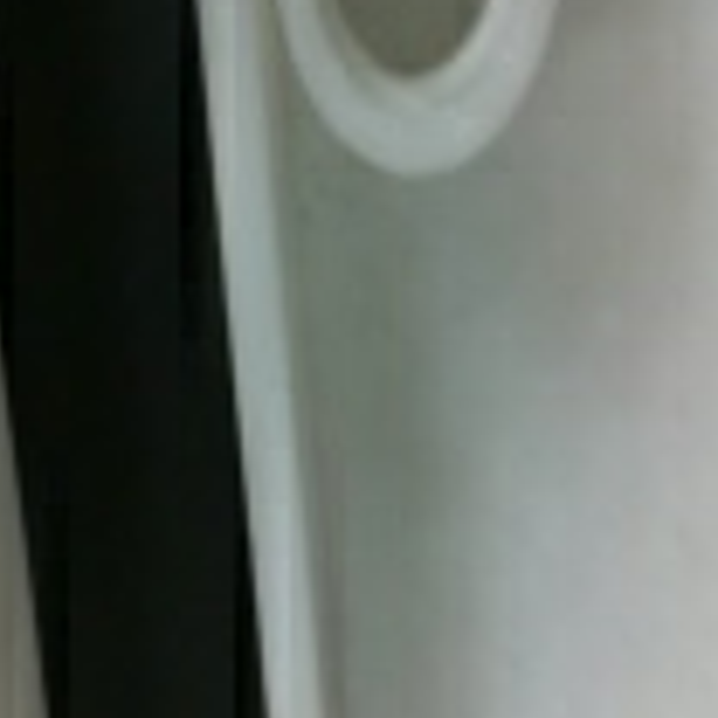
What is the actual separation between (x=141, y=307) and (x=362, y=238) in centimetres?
3.2

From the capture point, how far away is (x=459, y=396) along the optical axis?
0.507 ft

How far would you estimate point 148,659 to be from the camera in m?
0.160

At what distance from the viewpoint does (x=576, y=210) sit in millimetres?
151

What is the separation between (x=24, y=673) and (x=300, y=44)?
2.70 inches

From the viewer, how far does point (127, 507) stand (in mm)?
158

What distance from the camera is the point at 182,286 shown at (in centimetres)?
15.4

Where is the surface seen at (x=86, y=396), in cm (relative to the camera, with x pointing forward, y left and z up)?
(15.6, 3.9, -0.3)

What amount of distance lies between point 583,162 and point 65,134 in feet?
0.237

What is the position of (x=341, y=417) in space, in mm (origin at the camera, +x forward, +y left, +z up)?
(155, 2, -5)

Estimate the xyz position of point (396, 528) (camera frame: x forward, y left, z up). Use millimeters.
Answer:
(157, -5, -14)

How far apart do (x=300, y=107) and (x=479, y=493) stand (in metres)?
0.040

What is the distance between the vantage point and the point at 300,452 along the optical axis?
13.8 cm

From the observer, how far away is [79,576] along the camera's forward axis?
0.521 feet

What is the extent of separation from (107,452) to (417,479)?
1.77 inches

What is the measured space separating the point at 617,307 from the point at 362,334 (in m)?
0.035

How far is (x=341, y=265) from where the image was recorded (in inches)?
6.00

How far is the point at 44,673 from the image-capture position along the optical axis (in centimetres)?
16.0
